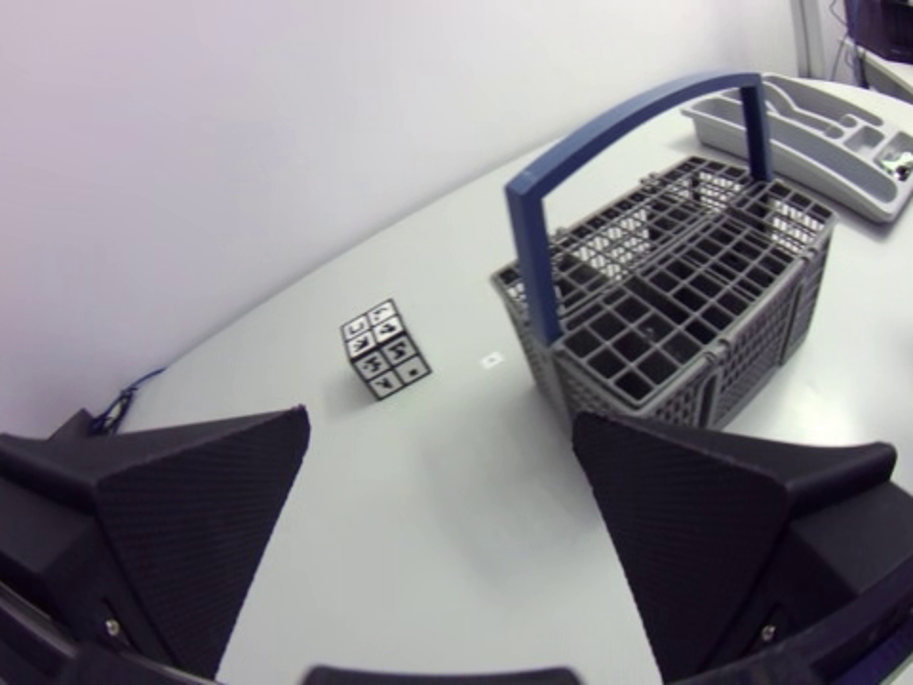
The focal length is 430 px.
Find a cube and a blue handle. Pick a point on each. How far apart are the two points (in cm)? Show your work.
Cube: pixel (379, 345), depth ≈ 37.9 cm
Blue handle: pixel (575, 151), depth ≈ 17.6 cm
Offset in the image plane ≈ 15.3 cm
Depth offset = 37.9 − 17.6 = 20.3 cm
Straight-line distance = √(offset in the image plane² + depth offset²) = √(15.3² + 20.3²) = 25.4 cm
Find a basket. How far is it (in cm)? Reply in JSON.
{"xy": [662, 295], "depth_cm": 21.4}
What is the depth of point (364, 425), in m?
0.398
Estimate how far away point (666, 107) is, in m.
0.176
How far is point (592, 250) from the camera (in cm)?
26.7
